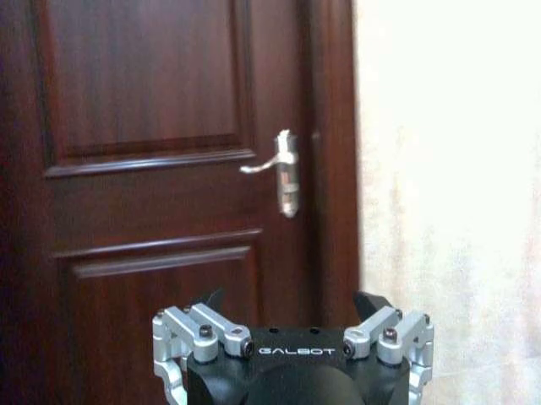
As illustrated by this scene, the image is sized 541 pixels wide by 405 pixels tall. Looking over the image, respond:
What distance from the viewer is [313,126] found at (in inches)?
22.66

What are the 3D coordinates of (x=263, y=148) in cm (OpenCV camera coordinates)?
(-2.1, -9.6, 63.0)

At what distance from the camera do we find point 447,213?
58.0cm

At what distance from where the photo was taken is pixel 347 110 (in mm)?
527

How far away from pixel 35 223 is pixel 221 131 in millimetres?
429

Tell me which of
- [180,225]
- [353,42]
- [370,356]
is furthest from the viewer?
[180,225]

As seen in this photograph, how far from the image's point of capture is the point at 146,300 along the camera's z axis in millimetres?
636

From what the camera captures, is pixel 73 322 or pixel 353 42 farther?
pixel 73 322

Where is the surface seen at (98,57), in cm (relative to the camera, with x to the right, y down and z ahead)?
(-37.2, -23.6, 58.8)

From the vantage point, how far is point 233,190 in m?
0.632

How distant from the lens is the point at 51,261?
60.6cm

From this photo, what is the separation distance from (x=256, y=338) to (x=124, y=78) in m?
0.612

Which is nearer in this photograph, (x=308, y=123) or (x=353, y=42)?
(x=353, y=42)

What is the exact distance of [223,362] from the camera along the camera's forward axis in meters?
0.125

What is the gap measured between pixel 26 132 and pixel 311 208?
618 mm

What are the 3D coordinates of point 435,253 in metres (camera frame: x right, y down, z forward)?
(0.349, 0.078, 0.584)

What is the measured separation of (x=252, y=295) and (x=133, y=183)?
33.0cm

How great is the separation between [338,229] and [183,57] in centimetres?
43.3

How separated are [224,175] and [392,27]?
417mm

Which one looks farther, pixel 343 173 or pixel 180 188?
pixel 180 188

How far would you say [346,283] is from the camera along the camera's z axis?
0.552 meters

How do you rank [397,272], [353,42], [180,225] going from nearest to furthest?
[353,42] → [397,272] → [180,225]

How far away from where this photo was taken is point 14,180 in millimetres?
586
